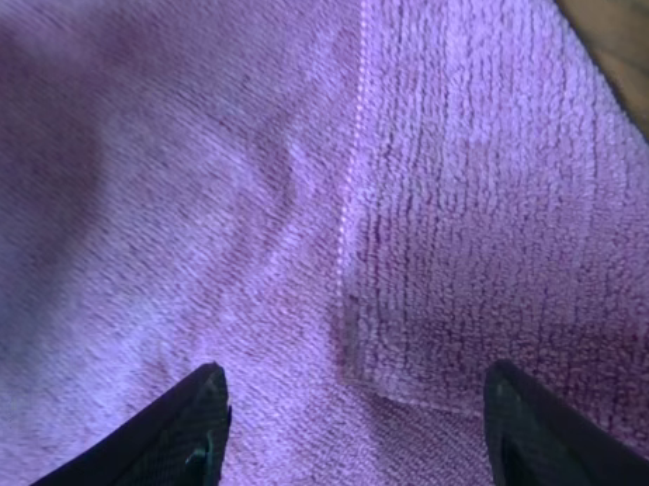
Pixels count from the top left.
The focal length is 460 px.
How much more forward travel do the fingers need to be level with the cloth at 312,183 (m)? 0.065 metres
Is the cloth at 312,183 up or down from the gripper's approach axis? Up
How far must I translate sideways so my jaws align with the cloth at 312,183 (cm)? Left by 1.2 centimetres
